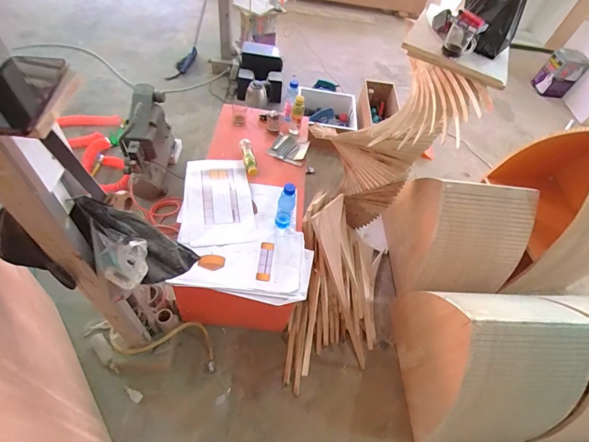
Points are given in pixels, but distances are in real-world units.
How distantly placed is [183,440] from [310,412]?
1.601 ft

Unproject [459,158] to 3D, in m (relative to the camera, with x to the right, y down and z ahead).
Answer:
(1.076, -0.407, 2.151)

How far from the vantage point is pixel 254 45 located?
7.592 ft

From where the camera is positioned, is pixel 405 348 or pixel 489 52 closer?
pixel 489 52

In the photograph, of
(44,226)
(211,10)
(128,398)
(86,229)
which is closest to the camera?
(44,226)

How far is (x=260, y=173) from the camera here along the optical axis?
56.84 inches

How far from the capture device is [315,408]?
4.420 feet

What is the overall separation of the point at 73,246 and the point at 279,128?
1.13m

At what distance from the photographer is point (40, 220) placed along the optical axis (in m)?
0.62

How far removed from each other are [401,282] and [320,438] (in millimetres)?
782

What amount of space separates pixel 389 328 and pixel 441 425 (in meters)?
0.48

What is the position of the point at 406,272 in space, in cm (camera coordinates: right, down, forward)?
(54.4, 25.2, 160.4)

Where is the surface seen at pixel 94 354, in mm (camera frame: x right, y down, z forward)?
(-803, 534, 1325)

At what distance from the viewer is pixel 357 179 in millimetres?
1530

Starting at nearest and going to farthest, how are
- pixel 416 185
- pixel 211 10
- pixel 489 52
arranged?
pixel 489 52, pixel 416 185, pixel 211 10

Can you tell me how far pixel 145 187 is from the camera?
171.8 centimetres

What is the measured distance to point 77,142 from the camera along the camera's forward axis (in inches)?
73.86

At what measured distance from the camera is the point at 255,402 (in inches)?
52.69

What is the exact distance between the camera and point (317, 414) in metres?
1.34

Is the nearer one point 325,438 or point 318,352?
point 325,438

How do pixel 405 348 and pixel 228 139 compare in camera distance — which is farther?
pixel 228 139

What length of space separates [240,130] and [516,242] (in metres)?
1.36

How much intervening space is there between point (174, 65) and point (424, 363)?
250.7cm
